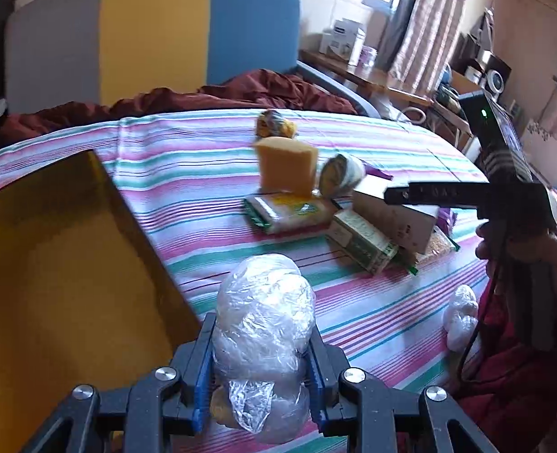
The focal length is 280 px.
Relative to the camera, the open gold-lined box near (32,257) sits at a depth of 200 millimeters.
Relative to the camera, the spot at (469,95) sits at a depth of 180 millimeters.
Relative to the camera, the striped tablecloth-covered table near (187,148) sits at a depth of 374 millimeters.
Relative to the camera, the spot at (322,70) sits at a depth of 1179 millimeters.
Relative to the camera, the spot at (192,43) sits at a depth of 787 millimeters.
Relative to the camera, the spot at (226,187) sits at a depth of 332 millimeters.
